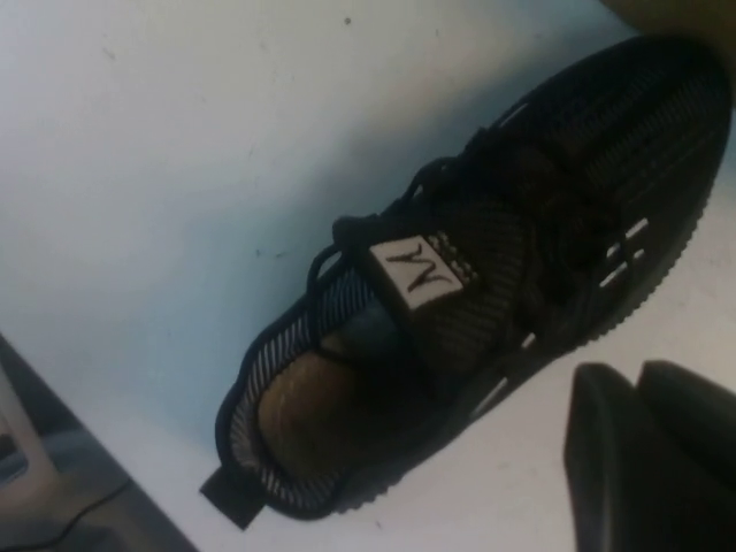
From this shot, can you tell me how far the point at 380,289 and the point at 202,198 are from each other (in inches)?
6.52

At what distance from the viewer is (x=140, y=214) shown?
1.193 feet

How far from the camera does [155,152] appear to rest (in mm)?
365

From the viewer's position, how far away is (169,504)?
0.344 metres

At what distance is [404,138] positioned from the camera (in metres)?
0.344

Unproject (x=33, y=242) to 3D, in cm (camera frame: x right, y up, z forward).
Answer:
(-17.2, 2.2, 37.1)

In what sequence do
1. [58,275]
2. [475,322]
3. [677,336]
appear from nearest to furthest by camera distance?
[475,322]
[677,336]
[58,275]

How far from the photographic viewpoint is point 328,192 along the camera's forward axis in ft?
1.139

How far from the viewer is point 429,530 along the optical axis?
1.049ft

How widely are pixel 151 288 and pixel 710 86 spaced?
273mm

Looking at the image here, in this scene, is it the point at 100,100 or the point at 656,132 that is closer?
the point at 656,132

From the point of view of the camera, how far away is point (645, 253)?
0.906ft

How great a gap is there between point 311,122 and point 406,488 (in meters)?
0.186

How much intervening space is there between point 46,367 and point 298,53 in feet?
0.687

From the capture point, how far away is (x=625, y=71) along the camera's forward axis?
0.927 feet

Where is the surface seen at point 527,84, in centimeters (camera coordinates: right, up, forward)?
(8.2, 9.6, 33.7)

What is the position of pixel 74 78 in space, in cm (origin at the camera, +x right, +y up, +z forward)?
(-15.4, 11.1, 37.8)

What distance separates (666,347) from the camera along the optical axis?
31.1 cm

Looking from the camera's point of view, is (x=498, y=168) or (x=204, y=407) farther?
(x=204, y=407)

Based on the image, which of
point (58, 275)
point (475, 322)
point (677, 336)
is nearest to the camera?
point (475, 322)

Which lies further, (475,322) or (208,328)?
(208,328)

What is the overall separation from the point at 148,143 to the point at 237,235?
0.070 metres

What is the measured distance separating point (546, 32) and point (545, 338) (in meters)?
0.162
